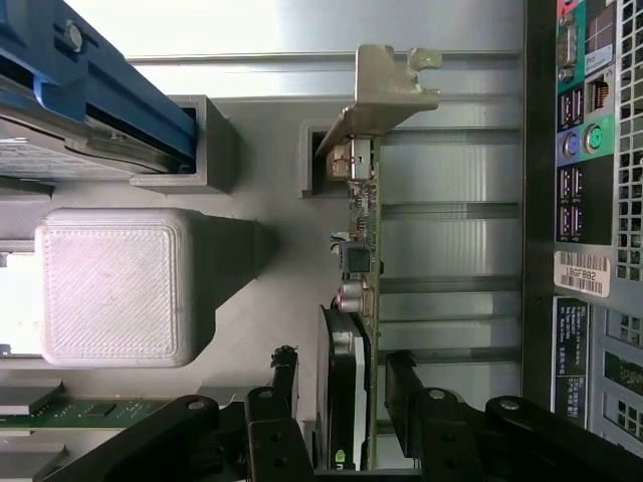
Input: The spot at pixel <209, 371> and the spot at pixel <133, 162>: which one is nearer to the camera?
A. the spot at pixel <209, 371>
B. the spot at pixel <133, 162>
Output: B
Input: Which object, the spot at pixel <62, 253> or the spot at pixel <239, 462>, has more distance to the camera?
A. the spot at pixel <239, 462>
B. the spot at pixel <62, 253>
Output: A
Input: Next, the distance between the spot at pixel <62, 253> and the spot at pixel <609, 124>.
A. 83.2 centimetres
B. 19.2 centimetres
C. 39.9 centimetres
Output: B
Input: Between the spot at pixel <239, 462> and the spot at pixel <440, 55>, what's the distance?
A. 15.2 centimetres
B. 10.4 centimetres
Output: B
